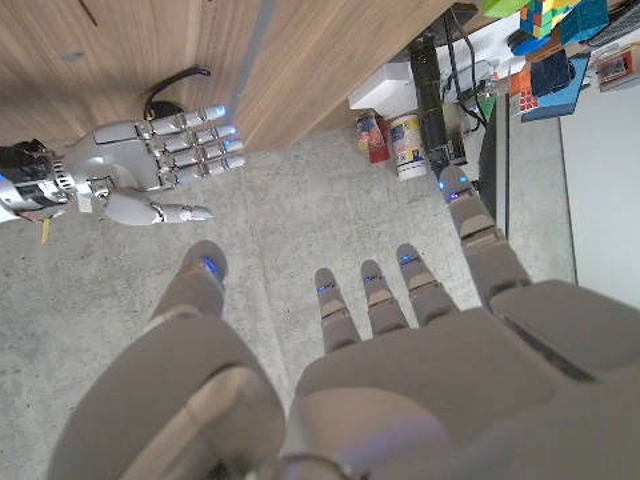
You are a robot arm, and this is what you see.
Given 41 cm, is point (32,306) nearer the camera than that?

no

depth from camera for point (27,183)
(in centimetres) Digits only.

34.0

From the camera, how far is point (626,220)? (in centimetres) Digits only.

168.0

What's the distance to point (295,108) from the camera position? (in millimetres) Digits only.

679

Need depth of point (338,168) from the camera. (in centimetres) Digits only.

108.9

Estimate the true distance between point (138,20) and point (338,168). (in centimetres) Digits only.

80.5

